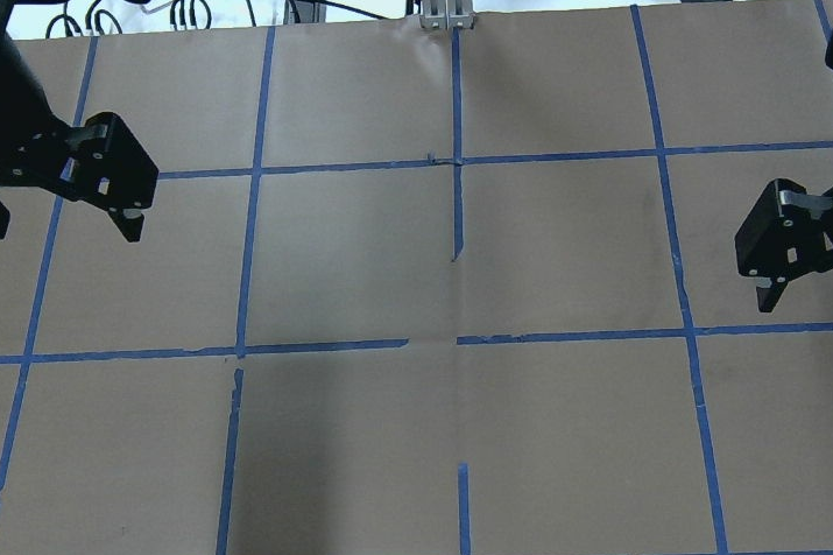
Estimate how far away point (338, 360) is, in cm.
87.9
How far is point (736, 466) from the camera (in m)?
0.809
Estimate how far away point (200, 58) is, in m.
1.079
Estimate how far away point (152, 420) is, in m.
0.867
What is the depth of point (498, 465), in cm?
82.6
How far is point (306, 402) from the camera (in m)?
0.866
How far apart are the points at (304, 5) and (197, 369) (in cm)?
59.8
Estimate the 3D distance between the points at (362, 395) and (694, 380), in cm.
34.9
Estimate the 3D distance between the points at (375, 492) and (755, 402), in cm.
40.0
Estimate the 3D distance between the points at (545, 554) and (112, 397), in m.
0.487
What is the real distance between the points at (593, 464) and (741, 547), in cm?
15.8
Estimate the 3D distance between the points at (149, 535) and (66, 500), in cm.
9.9
